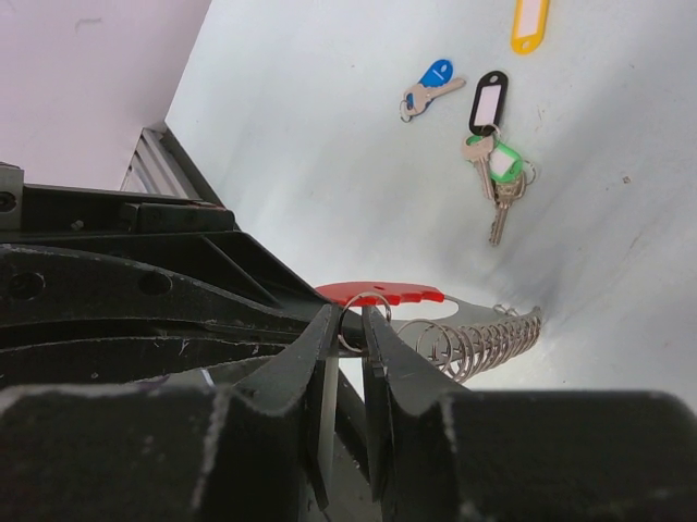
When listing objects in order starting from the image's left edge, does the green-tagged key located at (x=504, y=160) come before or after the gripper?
after
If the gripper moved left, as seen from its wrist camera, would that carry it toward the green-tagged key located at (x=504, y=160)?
no
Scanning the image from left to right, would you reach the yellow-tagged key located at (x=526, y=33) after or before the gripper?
after
